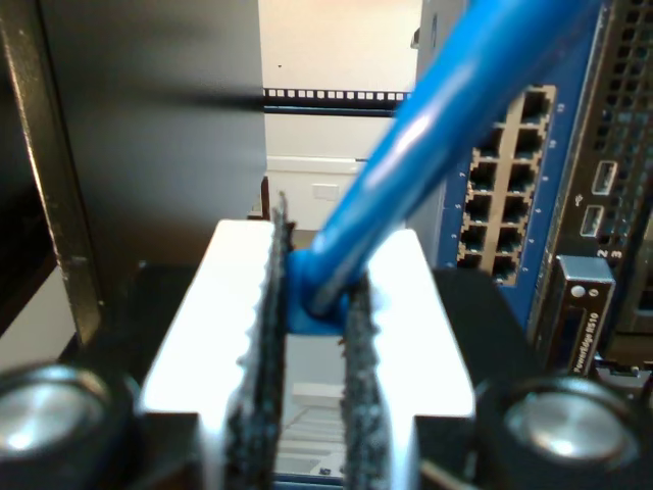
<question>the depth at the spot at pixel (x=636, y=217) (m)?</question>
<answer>0.241 metres.</answer>
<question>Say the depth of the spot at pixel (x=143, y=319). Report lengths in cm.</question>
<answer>8.2 centimetres.</answer>
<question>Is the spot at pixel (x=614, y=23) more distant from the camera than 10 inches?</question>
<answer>No.</answer>
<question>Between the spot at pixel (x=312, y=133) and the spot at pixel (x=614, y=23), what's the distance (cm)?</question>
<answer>312.6 centimetres.</answer>
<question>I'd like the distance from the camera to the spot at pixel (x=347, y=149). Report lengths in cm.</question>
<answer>334.0 centimetres.</answer>
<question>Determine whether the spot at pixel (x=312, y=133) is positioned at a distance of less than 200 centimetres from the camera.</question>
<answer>No.</answer>
